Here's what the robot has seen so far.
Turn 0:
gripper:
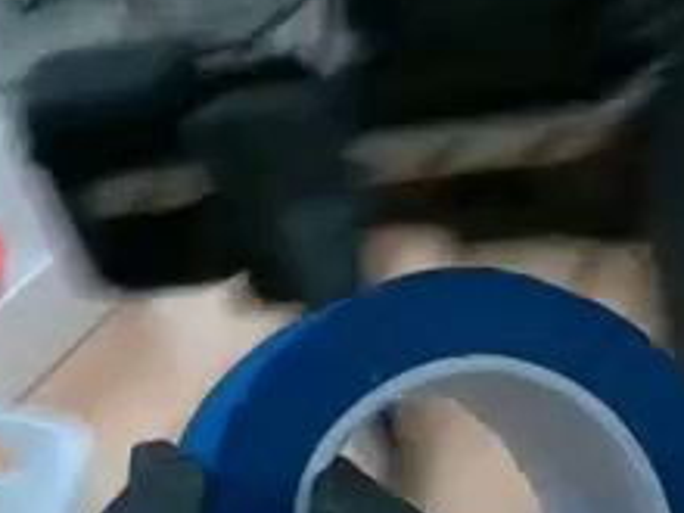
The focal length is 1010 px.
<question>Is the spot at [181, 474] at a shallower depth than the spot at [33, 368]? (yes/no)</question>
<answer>yes</answer>
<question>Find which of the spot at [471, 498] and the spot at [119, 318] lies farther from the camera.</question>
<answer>the spot at [119, 318]</answer>
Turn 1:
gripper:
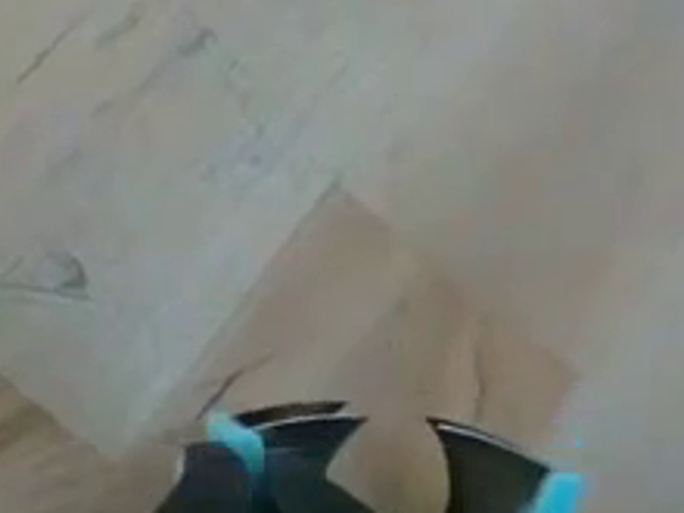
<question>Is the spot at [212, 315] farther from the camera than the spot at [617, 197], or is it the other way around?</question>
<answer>the spot at [617, 197]</answer>
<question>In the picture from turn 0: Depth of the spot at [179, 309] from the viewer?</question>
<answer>61.5 cm</answer>
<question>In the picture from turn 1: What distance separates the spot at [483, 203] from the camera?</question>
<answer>17.6 cm</answer>
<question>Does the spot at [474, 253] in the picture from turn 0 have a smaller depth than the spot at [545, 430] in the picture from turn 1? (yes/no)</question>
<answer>no</answer>
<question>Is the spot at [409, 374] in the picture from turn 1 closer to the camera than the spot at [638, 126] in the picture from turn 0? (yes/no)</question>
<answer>yes</answer>
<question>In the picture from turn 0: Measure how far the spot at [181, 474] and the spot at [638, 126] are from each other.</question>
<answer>14.5 cm</answer>
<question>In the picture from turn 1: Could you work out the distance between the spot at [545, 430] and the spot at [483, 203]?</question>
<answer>3.9 cm</answer>
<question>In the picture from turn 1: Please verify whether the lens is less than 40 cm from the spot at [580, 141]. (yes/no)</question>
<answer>yes</answer>
